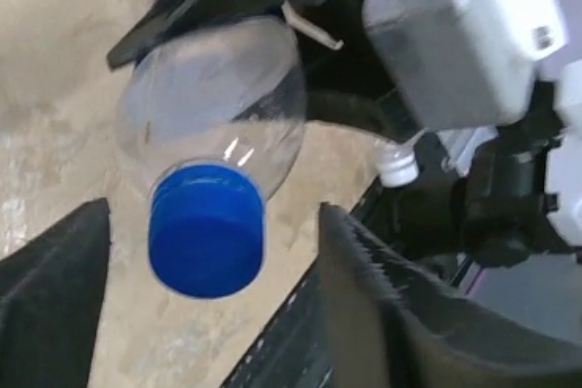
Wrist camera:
Distance from the end of the fingers to the bottle near <212, 106>, please. 1.7 inches
Looking at this frame, how far are the fingertips from the round blue plastic screw cap near <205, 237>? 0.3 inches
